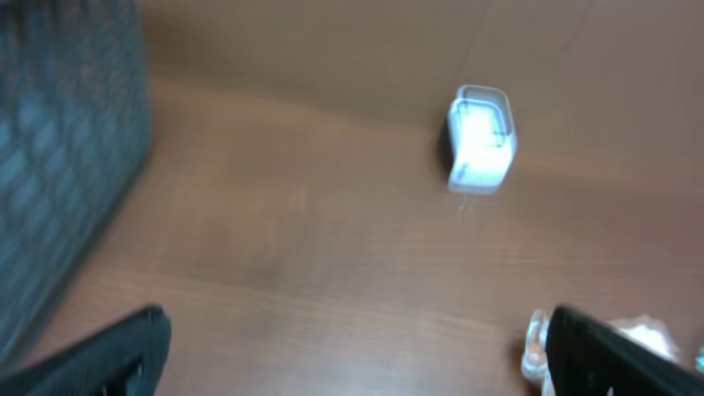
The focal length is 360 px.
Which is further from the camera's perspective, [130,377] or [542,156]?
[542,156]

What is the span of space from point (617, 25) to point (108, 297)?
0.748m

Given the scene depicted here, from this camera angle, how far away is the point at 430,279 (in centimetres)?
43.4

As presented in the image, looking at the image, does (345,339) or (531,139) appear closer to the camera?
(345,339)

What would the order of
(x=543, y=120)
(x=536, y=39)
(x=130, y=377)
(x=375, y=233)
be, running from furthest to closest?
(x=543, y=120) → (x=536, y=39) → (x=375, y=233) → (x=130, y=377)

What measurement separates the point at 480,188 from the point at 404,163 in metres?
0.127

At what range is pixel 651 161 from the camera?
26.94 inches

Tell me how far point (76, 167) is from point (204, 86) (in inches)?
14.09

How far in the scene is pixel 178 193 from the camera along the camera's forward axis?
456mm

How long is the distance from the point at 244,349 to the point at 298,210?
0.186 metres

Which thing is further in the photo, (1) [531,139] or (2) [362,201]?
(1) [531,139]

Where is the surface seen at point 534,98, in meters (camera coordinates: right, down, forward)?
(0.314, -0.175, 0.618)

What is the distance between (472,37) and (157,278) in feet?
1.799

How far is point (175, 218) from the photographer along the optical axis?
1.406 feet

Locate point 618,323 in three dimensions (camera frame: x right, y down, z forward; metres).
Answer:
(0.327, 0.154, 0.436)

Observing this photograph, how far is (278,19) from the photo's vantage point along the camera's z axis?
22.32 inches

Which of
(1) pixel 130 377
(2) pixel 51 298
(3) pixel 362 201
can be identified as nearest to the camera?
(1) pixel 130 377

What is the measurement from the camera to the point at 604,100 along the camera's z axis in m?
0.609

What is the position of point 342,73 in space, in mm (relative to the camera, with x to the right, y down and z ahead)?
(-19, -219, 620)

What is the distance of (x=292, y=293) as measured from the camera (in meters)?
0.390

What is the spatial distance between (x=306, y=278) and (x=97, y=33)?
0.304 m

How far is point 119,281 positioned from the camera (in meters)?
0.365

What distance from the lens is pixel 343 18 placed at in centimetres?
55.6
